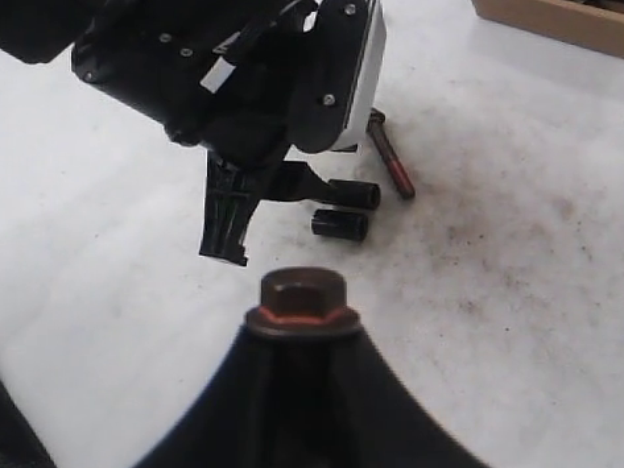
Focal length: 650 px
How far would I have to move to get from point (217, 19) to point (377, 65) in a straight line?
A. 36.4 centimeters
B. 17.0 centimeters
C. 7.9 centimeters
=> C.
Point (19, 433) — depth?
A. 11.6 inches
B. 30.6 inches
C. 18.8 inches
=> C.
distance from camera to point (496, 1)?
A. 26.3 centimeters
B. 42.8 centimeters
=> B.
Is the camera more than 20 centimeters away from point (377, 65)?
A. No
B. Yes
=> B.
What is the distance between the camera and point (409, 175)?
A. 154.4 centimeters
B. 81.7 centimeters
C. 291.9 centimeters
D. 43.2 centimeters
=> D.
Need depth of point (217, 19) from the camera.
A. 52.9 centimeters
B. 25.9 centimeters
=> B.
